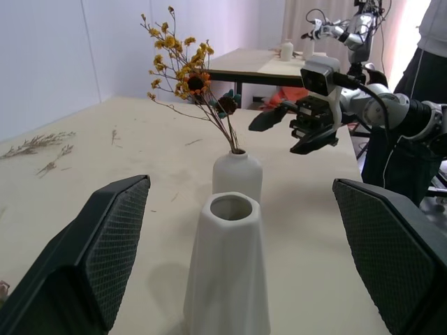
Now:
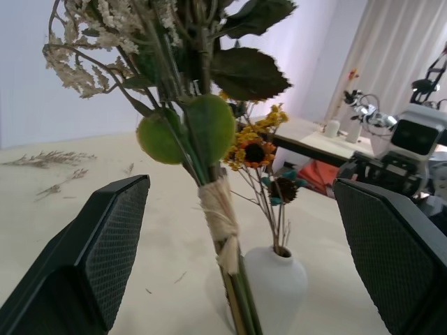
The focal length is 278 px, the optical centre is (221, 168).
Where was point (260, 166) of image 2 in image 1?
[202, 91]
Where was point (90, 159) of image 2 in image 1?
[70, 136]
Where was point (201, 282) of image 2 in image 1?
[191, 196]
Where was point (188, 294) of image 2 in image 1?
[183, 206]
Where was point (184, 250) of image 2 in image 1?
[172, 180]
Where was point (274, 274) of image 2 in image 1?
[236, 167]
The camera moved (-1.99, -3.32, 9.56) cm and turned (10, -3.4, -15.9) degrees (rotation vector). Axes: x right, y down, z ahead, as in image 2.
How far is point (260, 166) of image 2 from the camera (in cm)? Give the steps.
Same point in image 1: (202, 91)
Lens distortion: small
Corrected for the turn = (202, 91) rotated by (-10, 3.4, 15.9) degrees = (233, 141)
Disparity in x = 233 - 260 = -27 px
Pixels from centre = 233 - 221 = 12 px
Depth = (focal length * move right - pixels from centre * move ahead) / disparity = (278 * (-1.99) - 12 * 9.56) / (-27) = (-553.22 - 114.72) / (-27) = -667.94 / (-27) = 24.7 cm
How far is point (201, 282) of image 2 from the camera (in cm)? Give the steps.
Same point in image 1: (191, 196)
Lens distortion: small
Corrected for the turn = (191, 196) rotated by (-10, 3.4, 15.9) degrees = (193, 238)
Disparity in y = 238 - 282 = -44 px
Pixels from centre = 238 - 168 = 70 px
Depth = (focal length * move down - pixels from centre * move ahead) / disparity = (278 * (-3.32) - 70 * 9.56) / (-44) = (-922.96 - 669.2) / (-44) = -1592.16 / (-44) = 36.2 cm
